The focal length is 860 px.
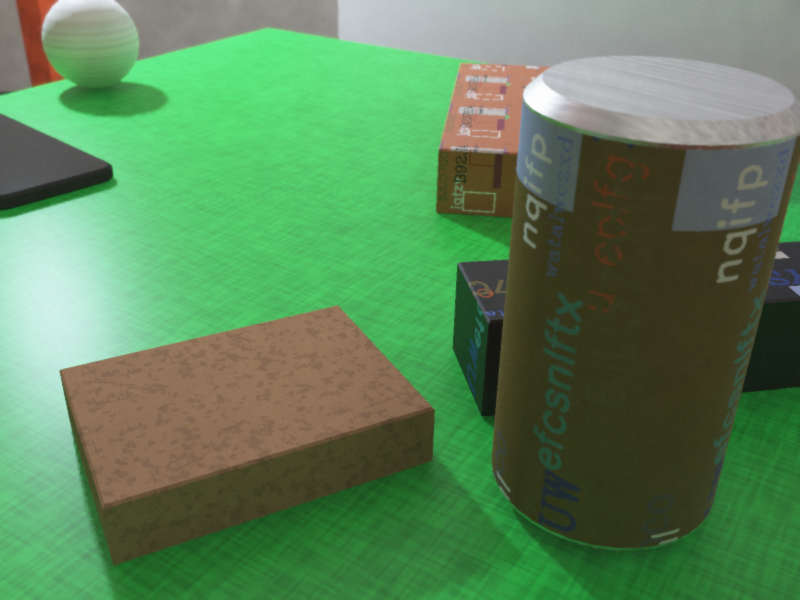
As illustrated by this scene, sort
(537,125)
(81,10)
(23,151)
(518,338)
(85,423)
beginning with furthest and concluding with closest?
(81,10) > (23,151) > (85,423) > (518,338) > (537,125)

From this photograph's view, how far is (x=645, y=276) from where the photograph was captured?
194mm

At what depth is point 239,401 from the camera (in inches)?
10.28

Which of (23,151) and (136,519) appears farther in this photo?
(23,151)

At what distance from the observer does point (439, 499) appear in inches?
10.07

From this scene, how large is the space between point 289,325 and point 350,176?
0.205 metres

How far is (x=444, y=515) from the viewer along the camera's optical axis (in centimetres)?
25.0

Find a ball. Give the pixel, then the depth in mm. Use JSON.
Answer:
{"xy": [90, 42], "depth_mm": 600}

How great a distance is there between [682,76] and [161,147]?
0.384m

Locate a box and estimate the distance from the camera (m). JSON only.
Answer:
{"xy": [239, 427], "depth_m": 0.250}

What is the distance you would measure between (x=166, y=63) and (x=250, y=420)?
1.755ft

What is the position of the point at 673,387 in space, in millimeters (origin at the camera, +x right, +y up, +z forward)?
(66, -21, 208)

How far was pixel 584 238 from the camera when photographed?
0.196 meters

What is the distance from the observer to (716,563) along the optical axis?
235mm

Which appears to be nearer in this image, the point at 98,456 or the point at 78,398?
the point at 98,456

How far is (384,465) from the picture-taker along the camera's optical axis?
261mm

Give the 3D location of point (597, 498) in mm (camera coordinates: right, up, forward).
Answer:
(52, -52, 226)

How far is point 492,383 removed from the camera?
28.5cm
